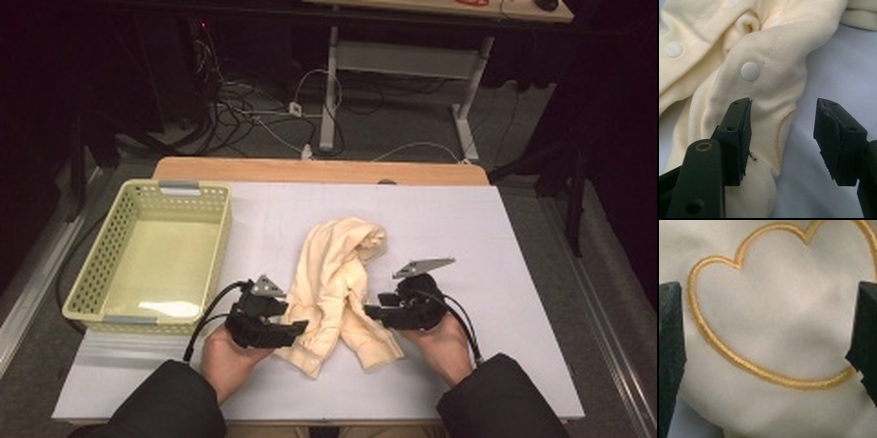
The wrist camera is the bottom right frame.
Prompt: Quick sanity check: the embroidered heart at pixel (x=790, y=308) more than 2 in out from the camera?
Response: yes

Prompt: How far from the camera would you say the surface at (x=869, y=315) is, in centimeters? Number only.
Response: 9.0

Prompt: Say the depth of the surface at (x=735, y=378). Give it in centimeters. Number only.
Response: 9.8

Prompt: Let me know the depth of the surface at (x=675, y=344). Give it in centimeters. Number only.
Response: 8.6

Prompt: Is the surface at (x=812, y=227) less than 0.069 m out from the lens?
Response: no

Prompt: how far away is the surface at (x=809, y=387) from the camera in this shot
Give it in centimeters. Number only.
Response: 10.0

